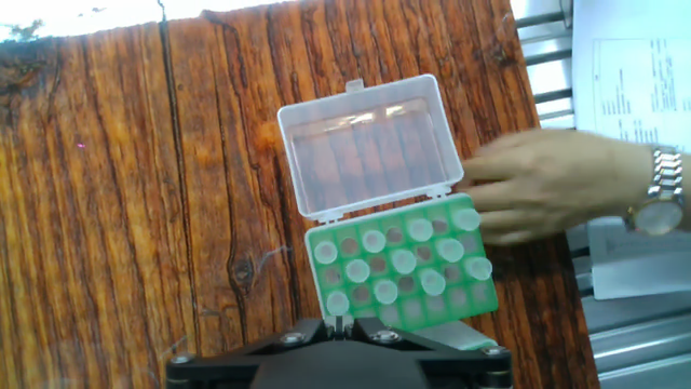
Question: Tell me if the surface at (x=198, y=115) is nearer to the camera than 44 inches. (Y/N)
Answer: Y.

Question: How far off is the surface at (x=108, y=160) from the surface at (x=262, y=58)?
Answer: 7.1 inches.

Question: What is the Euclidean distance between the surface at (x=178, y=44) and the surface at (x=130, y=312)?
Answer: 10.4 inches.

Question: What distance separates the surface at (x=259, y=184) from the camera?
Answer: 18.9 inches.

